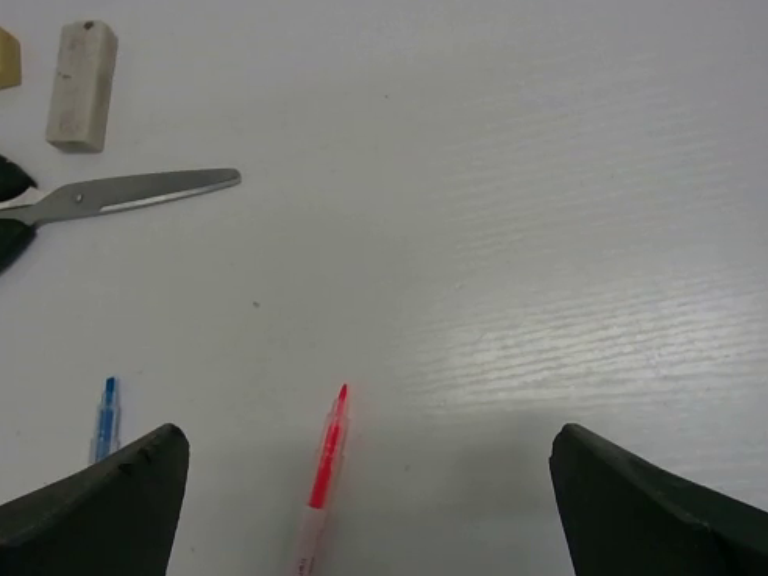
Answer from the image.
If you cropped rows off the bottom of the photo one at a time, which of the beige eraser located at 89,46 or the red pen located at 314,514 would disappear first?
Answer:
the red pen
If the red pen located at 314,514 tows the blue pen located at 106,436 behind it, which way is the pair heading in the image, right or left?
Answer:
right
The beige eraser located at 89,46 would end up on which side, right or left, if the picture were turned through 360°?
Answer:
left
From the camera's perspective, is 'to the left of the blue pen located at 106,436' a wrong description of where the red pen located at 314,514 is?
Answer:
yes
